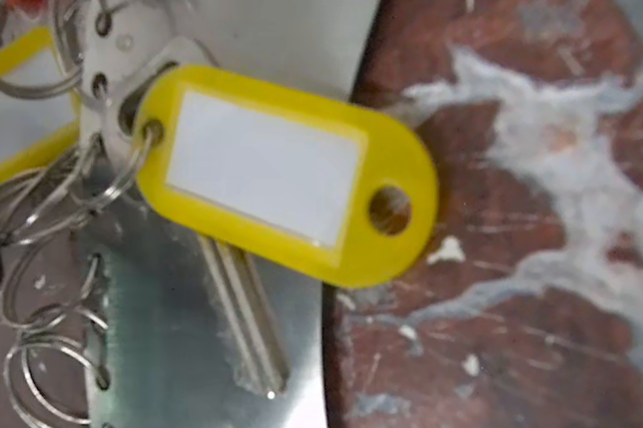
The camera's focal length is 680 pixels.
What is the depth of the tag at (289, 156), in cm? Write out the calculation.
Actual size: about 2.2 cm
Edge pixels: (256, 255), (310, 94)
Size in the image = sqrt((310 - 256)^2 + (255 - 94)^2) = 170 px
Distance from the camera = focal length * actual size / size in the image = 680 * 2.2 / 170 = 8.8 cm
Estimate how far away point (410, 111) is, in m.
0.09
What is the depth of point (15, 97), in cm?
12.6
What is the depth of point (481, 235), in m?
0.09
